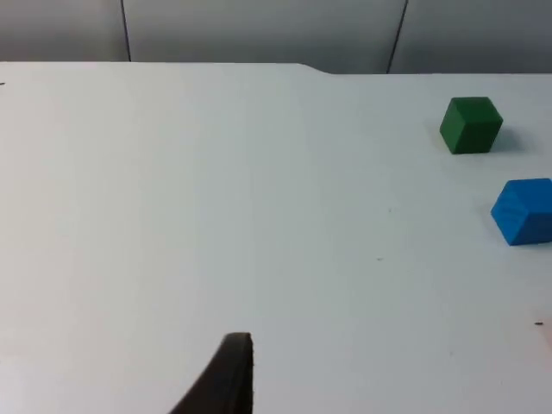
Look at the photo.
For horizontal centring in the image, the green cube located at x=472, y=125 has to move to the left.
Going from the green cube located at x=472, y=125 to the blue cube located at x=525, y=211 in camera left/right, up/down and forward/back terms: 0.018 m right, 0.104 m down and 0.097 m back.
